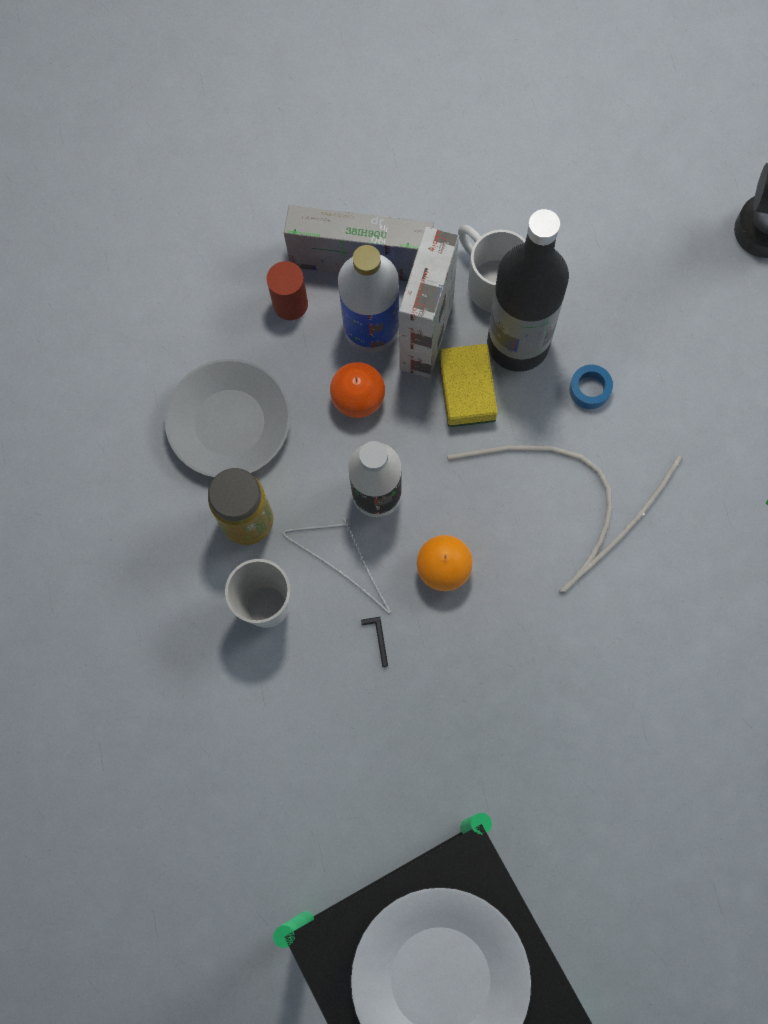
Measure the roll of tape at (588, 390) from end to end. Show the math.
Actual size: about 5.4 cm
Opposite edges: (581, 406), (600, 367)
Size in the image = sqrt((600 - 581)^2 + (406 - 367)^2) = 43 px
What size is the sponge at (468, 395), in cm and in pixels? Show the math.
Actual size: about 9.5 cm
Opposite edges: (462, 346), (473, 424)
Size in the image = sqrt((473 - 462)^2 + (424 - 346)^2) = 79 px
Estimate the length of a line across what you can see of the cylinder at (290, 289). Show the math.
Actual size: about 4.1 cm
Opposite edges: (270, 295), (304, 286)
Size in the image = sqrt((304 - 270)^2 + (295 - 286)^2) = 35 px
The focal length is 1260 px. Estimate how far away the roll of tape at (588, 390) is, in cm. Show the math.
Depth = focal length * actual size / size in the image = 1260 * 5.4 / 43 = 158.2 cm
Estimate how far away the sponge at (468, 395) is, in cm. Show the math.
Depth = focal length * actual size / size in the image = 1260 * 9.5 / 79 = 151.5 cm
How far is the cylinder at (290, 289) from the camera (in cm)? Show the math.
Depth = focal length * actual size / size in the image = 1260 * 4.1 / 35 = 147.6 cm
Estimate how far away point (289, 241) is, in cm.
148.4
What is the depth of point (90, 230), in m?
1.570
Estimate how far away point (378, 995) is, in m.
1.093
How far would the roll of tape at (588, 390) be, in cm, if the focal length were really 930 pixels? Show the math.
Depth = focal length * actual size / size in the image = 930 * 5.4 / 43 = 116.8 cm
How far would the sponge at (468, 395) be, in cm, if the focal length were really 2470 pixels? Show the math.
Depth = focal length * actual size / size in the image = 2470 * 9.5 / 79 = 297.0 cm
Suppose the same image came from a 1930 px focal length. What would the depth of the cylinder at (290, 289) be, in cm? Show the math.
Depth = focal length * actual size / size in the image = 1930 * 4.1 / 35 = 226.1 cm
